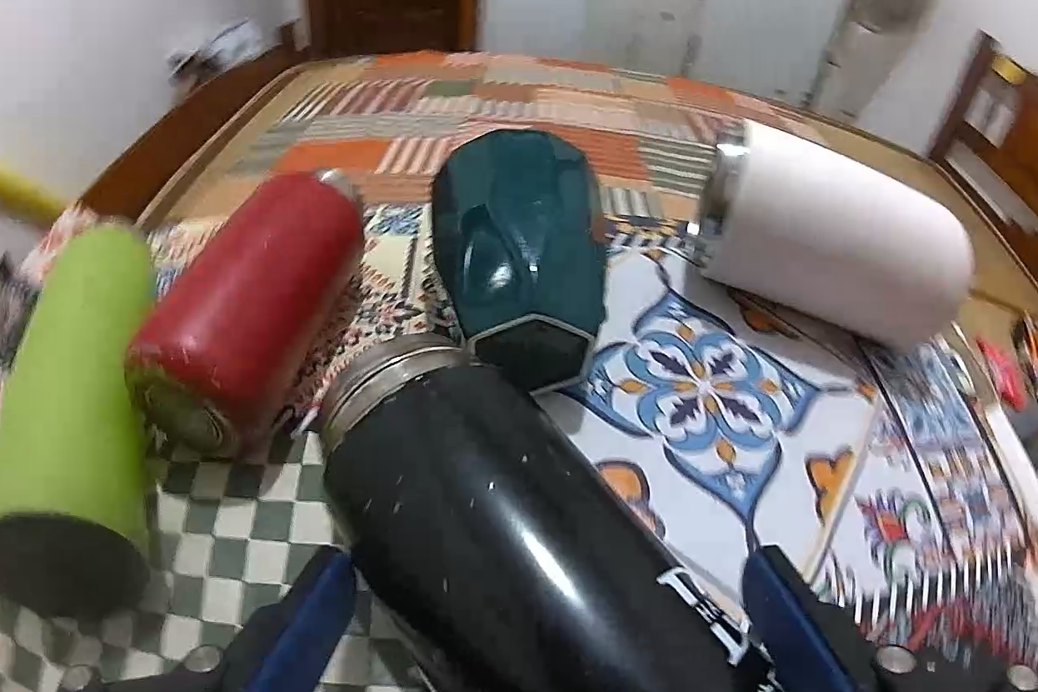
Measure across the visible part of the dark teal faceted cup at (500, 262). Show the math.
Actual size: about 6.1 cm
Opposite edges: (434, 268), (606, 253)
Apparent size = sqrt((606 - 434)^2 + (268 - 253)^2) = 173 px
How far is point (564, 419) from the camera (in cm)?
18.7
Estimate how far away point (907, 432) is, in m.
0.204
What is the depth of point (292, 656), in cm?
7.6
